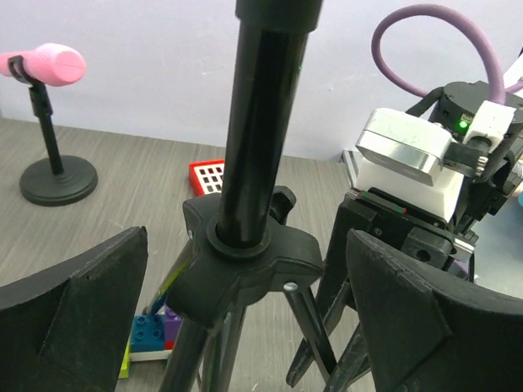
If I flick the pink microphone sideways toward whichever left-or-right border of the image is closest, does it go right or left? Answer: left
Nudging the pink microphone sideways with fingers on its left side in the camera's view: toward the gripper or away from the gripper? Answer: toward the gripper
